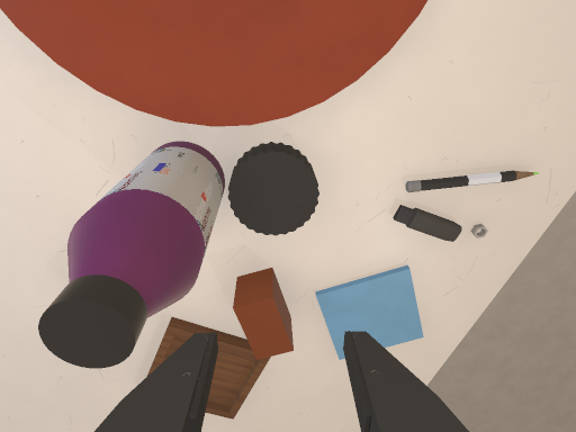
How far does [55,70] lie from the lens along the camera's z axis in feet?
0.693

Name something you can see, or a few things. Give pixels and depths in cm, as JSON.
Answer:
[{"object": "cap", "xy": [273, 189], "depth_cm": 22.8}, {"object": "pencil", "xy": [466, 180], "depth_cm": 24.8}, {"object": "USB stick", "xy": [428, 223], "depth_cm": 26.0}, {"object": "tile", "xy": [372, 308], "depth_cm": 29.9}, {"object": "nut", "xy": [480, 233], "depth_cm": 27.5}, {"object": "tray", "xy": [228, 367], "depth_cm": 32.4}]

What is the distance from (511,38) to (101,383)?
0.429 meters

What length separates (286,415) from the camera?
0.363 m

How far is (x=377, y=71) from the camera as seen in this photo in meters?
0.221

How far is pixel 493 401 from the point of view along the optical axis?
53.43 inches

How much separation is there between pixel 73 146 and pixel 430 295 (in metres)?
0.299

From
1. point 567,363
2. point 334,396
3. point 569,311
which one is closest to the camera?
point 334,396

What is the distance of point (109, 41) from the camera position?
196 mm

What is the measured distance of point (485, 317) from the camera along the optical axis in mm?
1164

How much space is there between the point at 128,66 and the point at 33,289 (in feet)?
0.656

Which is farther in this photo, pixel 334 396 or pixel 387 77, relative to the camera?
pixel 334 396

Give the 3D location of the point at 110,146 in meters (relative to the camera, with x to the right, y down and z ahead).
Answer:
(-0.119, -0.046, 0.233)

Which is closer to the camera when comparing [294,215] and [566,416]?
[294,215]

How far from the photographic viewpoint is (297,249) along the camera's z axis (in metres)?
0.275

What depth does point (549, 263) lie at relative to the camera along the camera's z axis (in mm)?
1079

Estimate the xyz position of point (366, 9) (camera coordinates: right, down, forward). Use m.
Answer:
(0.044, -0.116, 0.195)

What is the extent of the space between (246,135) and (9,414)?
36.6 centimetres
